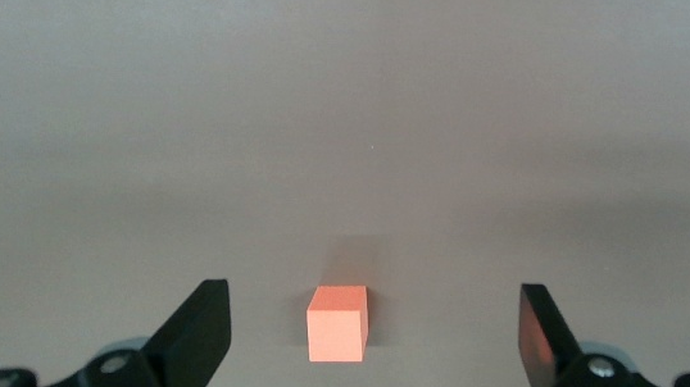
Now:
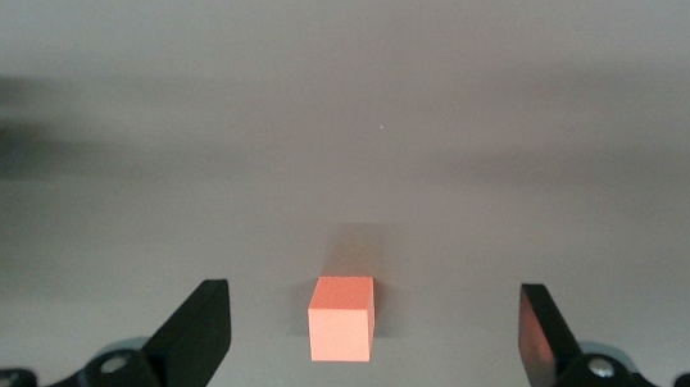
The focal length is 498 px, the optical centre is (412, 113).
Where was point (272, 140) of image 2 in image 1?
[278, 160]
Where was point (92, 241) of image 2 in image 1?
[116, 255]
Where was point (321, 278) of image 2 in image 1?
[318, 288]
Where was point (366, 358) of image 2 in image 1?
[359, 358]
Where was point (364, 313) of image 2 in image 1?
[358, 314]
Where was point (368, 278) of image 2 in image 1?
[362, 287]
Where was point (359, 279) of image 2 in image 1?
[354, 288]
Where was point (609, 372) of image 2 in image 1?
on the gripper
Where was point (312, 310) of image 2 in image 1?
[310, 312]
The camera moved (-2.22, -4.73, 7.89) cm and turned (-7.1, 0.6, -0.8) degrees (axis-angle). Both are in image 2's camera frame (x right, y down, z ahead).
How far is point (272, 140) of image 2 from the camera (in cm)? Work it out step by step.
In image 1: (278, 160)
Lens distortion: small
With the camera's turn undone = (278, 160) rotated by (7.1, -0.6, 0.8) degrees = (273, 96)
Shift in y = 96 - 140 = -44 px
Pixels from centre = 96 - 113 = -17 px
Depth = (focal length * move down - pixels from centre * move ahead) / shift = (498 * (-4.73) - (-17) * 7.89) / (-44) = (-2355.54 - (-134.13)) / (-44) = -2221.41 / (-44) = 50.5 cm
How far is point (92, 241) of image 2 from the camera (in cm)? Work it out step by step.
In image 1: (116, 255)
Lens distortion: small
With the camera's turn undone = (116, 255) rotated by (7.1, -0.6, 0.8) degrees = (115, 187)
Shift in y = 187 - 241 = -54 px
Pixels from centre = 187 - 113 = 74 px
Depth = (focal length * move down - pixels from centre * move ahead) / shift = (498 * (-4.73) - 74 * 7.89) / (-54) = (-2355.54 - 583.86) / (-54) = -2939.4 / (-54) = 54.4 cm
